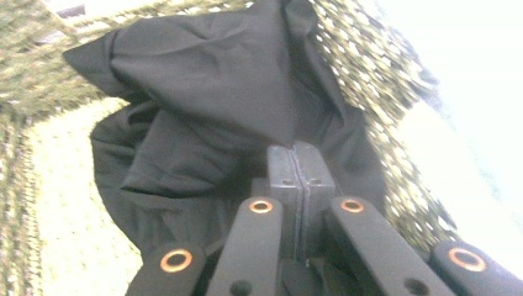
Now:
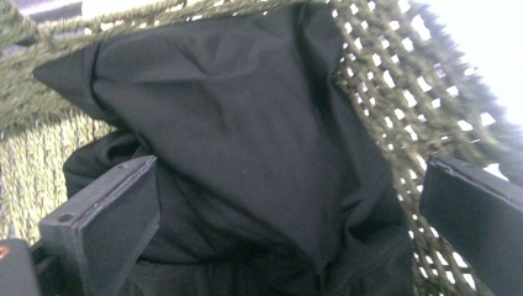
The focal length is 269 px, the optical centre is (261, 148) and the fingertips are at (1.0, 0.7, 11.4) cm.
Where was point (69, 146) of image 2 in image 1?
[88, 127]
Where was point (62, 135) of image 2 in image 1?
[81, 118]
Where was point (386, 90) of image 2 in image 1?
[352, 58]
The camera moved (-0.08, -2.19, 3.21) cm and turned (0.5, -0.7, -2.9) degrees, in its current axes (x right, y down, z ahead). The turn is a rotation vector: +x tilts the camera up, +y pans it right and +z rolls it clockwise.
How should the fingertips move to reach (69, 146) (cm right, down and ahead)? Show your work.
Same point in image 1: (88, 127)
Lens distortion: small
Corrected for the turn = (88, 127) rotated by (-0.5, 0.7, 2.9) degrees = (94, 121)
Disparity in x = 94 - 69 = 25 px
Pixels from centre = 94 - 261 = -167 px
Depth = (focal length * move right - pixels from centre * move ahead) / disparity = (269 * (-0.08) - (-167) * 3.21) / 25 = (-21.52 - (-536.07)) / 25 = 514.55 / 25 = 20.6 cm
Right of the camera: about -14.9 cm
Down from the camera: about -0.2 cm
Offset = (right, down, depth) - fingertips = (-14.9, -0.2, 20.6) - (1.0, 0.7, 11.4) = (-15.9, -0.9, 9.2) cm
Is that point where the fingertips would close? no
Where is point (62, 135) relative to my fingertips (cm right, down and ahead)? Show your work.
Same point in image 1: (81, 118)
Lens distortion: small
Corrected for the turn = (81, 118) rotated by (-0.5, 0.7, 2.9) degrees = (88, 112)
Disparity in x = 88 - 62 = 26 px
Pixels from centre = 88 - 261 = -173 px
Depth = (focal length * move right - pixels from centre * move ahead) / disparity = (269 * (-0.08) - (-173) * 3.21) / 26 = (-21.52 - (-555.33)) / 26 = 533.81 / 26 = 20.5 cm
Right of the camera: about -15.4 cm
Down from the camera: about -1.0 cm
Offset = (right, down, depth) - fingertips = (-15.4, -1.0, 20.5) - (1.0, 0.7, 11.4) = (-16.4, -1.7, 9.1) cm
Is that point where the fingertips would close? no
